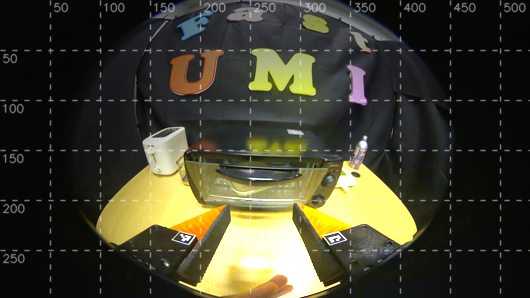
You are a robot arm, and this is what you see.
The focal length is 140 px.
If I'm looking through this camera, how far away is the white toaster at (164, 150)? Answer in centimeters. 35
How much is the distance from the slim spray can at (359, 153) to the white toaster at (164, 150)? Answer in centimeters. 74
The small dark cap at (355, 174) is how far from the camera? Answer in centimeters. 45
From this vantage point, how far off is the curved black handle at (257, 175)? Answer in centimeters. 21
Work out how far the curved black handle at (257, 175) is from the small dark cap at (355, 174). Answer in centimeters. 46
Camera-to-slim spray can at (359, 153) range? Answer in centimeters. 46
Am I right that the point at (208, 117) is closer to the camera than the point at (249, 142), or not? nope
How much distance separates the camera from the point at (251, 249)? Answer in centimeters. 20
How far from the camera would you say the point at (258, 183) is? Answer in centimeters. 21
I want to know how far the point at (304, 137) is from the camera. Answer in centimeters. 33
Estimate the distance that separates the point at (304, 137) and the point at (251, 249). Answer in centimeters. 32
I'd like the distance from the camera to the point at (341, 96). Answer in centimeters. 54
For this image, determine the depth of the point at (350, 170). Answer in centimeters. 48
